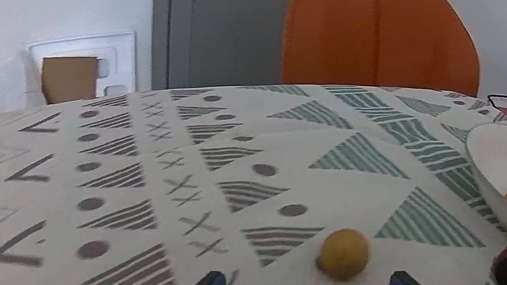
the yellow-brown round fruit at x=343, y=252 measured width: 2.6 cm
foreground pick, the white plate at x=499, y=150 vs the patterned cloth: the patterned cloth
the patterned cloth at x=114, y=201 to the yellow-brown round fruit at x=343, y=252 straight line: 14.6 cm
